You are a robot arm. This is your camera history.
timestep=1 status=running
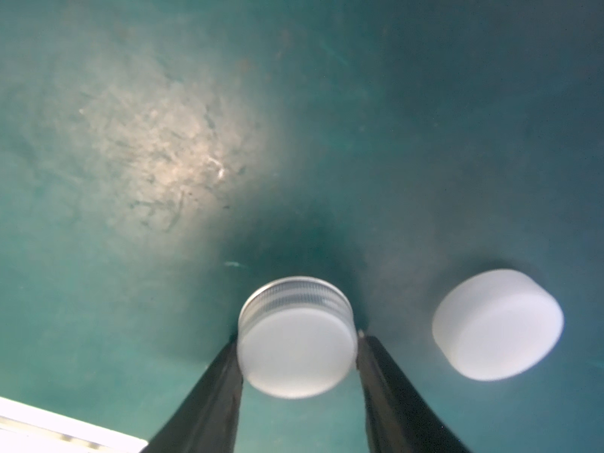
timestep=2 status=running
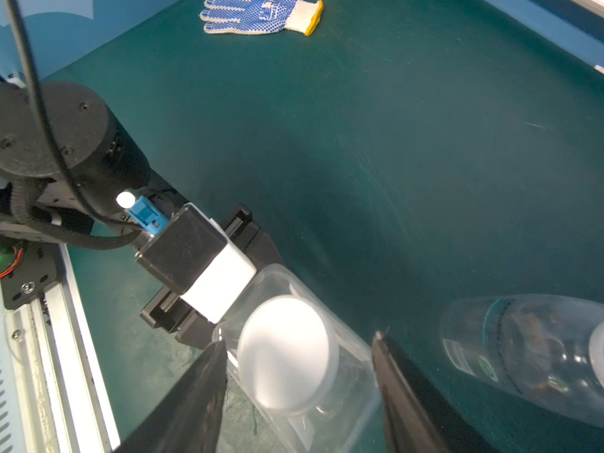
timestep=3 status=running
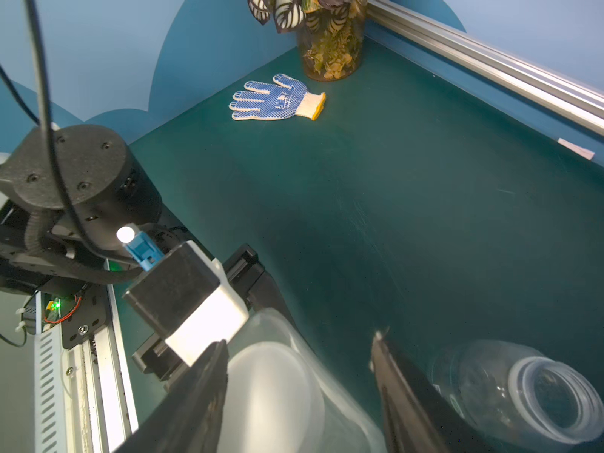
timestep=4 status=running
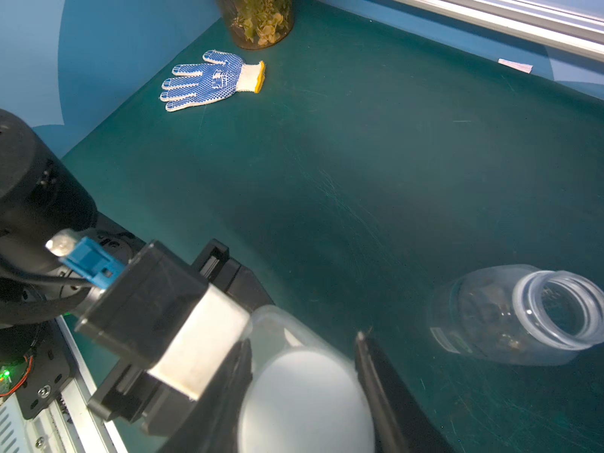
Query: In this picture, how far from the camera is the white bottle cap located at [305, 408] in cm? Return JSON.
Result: {"result_cm": 7.5}
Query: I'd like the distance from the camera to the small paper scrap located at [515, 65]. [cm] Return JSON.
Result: {"result_cm": 40.6}
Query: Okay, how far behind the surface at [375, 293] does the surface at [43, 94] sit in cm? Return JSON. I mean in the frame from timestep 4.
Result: {"result_cm": 13.4}
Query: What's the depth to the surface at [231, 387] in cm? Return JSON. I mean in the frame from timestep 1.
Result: {"result_cm": 7.8}
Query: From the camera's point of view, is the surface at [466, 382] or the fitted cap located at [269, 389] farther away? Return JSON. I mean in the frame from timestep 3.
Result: {"result": "surface at [466, 382]"}
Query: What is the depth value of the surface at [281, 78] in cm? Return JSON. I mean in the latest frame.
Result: {"result_cm": 48.3}
